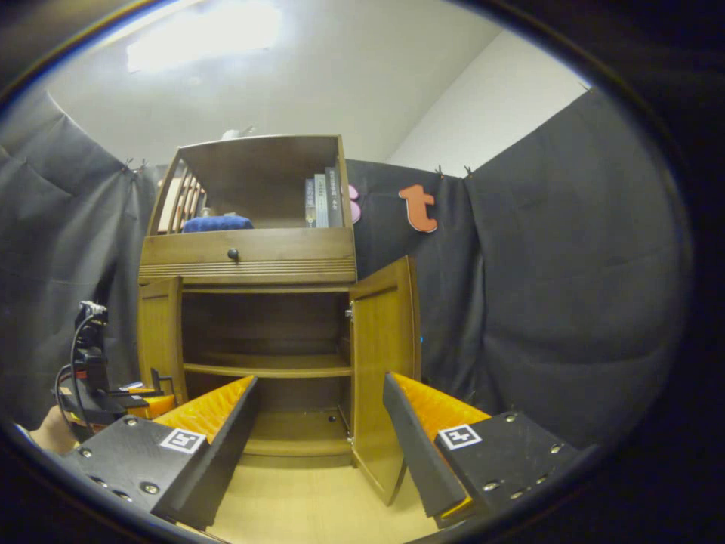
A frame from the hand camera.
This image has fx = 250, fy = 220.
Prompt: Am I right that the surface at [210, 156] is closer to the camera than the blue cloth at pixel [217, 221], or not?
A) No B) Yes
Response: A

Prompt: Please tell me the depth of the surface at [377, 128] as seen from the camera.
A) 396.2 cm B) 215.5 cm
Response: B

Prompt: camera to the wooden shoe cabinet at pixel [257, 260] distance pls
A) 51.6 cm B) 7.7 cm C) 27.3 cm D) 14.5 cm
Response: A

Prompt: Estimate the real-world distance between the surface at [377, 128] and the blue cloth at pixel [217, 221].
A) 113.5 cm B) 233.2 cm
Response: B

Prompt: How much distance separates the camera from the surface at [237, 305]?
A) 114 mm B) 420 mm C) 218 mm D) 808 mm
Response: D

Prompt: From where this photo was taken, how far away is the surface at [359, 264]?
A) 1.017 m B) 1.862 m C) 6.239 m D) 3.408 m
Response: A

